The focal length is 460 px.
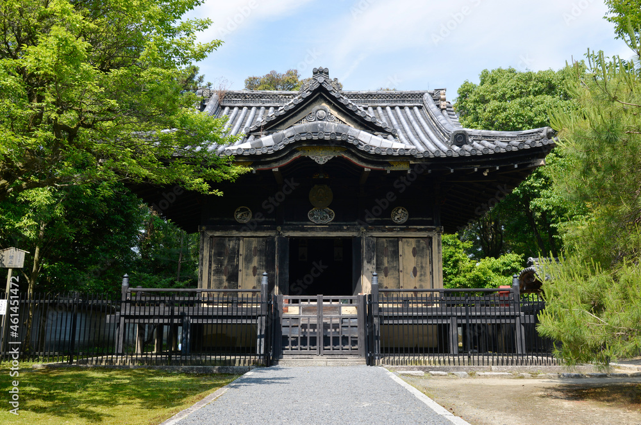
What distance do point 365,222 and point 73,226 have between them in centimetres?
915

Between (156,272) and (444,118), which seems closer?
(444,118)

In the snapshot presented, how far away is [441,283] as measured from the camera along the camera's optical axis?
12523mm

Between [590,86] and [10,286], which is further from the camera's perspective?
[10,286]

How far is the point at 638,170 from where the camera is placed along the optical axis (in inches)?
237

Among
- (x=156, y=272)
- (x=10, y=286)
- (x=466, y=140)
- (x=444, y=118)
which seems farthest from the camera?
(x=156, y=272)

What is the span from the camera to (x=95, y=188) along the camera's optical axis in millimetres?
14523

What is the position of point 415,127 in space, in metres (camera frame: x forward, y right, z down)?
(15.17, 3.10, -2.78)

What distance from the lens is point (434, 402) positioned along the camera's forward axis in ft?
19.6

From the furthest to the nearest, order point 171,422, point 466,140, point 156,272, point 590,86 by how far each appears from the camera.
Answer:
1. point 156,272
2. point 466,140
3. point 590,86
4. point 171,422

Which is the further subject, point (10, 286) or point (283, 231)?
point (283, 231)

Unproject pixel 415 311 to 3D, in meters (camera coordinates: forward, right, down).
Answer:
(10.16, 2.09, 2.18)

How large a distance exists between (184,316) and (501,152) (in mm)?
7971

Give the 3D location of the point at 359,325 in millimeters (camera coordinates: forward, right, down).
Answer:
(10422, 874, 2558)

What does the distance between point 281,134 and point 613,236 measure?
7859mm

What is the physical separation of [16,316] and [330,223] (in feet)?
24.5

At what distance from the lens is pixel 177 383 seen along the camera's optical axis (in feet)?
26.4

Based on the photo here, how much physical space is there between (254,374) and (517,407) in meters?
4.51

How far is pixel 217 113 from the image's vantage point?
16375 mm

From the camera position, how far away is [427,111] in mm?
16406

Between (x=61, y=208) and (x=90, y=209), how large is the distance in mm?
1664

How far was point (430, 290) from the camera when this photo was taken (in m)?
10.0

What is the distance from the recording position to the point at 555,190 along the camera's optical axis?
7.02 metres
